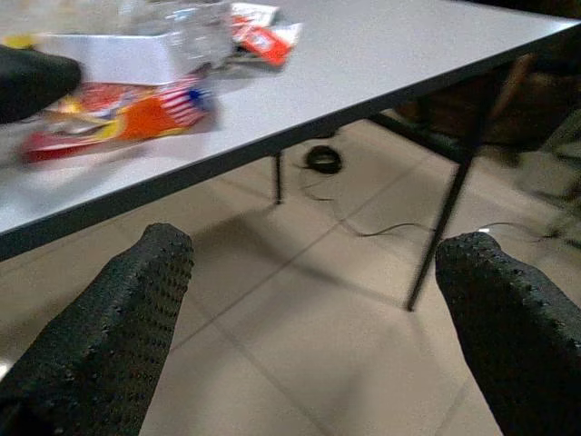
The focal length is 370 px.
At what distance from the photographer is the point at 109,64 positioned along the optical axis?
25.4 centimetres

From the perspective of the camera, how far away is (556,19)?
0.541 metres

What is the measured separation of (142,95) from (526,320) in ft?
0.864

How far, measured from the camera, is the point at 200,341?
2.901 ft

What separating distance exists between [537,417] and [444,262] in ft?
0.126

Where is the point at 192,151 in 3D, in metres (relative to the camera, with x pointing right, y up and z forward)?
(-0.063, 0.040, 0.237)

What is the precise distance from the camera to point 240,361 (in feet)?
2.792

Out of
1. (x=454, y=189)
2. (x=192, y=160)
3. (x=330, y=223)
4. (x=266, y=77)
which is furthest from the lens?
(x=330, y=223)

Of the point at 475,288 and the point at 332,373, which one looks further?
the point at 332,373

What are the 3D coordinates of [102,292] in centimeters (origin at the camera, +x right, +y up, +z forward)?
(-3.4, -1.5, 6.7)

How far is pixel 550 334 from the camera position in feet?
0.199

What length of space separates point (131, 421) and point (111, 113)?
0.764 feet

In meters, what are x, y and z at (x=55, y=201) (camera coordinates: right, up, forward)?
(-0.126, 0.006, 0.196)

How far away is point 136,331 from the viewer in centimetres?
6.8

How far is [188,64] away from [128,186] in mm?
119

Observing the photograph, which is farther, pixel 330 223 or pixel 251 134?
pixel 330 223

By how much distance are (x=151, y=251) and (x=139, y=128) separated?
0.587ft

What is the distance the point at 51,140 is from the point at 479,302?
0.804 feet

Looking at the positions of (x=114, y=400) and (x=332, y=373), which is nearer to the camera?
(x=114, y=400)

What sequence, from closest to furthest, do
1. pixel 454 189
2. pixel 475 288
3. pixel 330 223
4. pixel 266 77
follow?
1. pixel 475 288
2. pixel 266 77
3. pixel 454 189
4. pixel 330 223

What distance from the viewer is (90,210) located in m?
0.198

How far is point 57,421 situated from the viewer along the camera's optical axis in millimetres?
51

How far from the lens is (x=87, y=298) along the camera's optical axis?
2.57 inches
